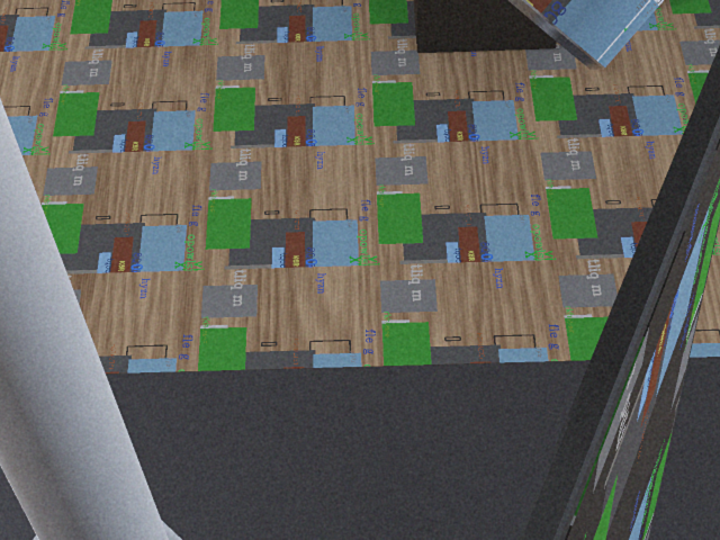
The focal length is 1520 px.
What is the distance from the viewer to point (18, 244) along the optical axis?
479 millimetres

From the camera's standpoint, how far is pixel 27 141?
89.15 inches

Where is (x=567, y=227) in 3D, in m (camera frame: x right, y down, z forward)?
(0.288, -0.059, 2.122)

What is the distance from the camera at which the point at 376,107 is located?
229.8 cm

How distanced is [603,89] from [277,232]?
0.563 meters

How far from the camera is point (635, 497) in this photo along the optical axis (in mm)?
477

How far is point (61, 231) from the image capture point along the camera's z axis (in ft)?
7.014

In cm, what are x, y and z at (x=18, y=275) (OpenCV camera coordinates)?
(-11.0, 0.2, 48.7)

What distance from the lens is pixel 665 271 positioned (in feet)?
1.193

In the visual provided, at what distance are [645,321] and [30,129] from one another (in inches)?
79.59

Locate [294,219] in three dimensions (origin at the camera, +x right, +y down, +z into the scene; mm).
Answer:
(-93, -70, 2143)

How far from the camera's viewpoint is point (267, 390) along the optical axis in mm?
904

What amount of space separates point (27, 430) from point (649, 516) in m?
0.235

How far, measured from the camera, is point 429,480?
0.859 m

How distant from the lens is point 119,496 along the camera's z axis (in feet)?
1.973
